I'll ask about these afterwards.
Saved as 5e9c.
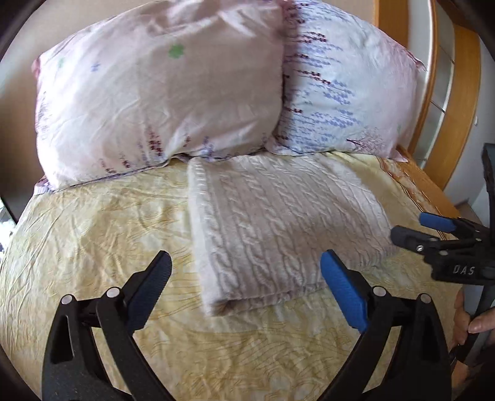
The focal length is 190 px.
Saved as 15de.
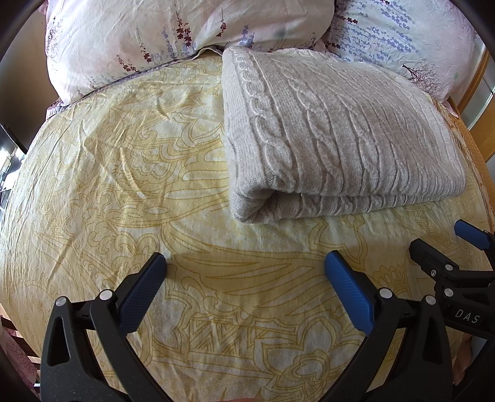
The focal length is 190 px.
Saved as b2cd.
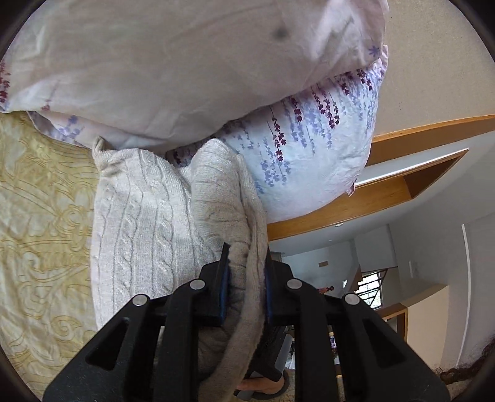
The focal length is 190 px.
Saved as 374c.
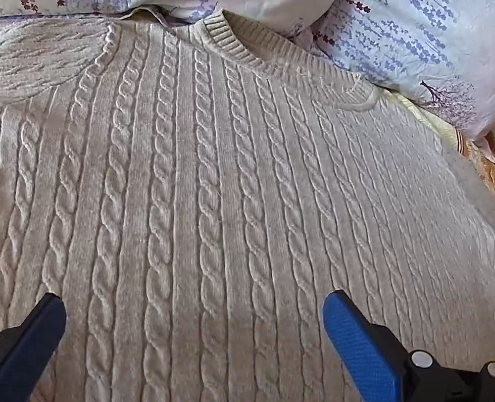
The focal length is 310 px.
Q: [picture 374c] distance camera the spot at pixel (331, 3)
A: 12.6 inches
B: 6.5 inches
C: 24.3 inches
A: A
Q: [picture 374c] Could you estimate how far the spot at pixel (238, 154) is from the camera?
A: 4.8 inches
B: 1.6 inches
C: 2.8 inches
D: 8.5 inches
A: D
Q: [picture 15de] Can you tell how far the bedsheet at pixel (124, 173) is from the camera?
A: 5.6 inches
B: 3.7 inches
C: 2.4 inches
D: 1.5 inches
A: A
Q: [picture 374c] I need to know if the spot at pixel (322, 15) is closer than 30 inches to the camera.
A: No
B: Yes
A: B
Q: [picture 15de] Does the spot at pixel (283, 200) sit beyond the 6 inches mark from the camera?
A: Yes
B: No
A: B
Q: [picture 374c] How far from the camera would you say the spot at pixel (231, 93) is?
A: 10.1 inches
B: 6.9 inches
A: A
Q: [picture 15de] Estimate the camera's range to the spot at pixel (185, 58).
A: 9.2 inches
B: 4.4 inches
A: A
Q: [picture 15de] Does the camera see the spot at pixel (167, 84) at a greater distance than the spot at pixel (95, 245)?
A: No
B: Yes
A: B
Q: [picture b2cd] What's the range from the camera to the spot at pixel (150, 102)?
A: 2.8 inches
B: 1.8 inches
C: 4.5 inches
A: C
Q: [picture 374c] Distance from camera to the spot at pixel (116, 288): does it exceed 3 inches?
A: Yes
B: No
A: A
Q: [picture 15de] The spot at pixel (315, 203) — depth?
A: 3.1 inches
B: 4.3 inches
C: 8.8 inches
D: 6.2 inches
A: B
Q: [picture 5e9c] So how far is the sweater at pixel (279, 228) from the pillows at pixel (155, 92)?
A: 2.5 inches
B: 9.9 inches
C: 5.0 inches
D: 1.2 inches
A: B
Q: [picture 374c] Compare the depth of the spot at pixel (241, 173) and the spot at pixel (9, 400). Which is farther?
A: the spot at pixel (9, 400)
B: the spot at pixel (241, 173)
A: B
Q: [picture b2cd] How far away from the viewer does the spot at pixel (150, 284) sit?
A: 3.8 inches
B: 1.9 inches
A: A
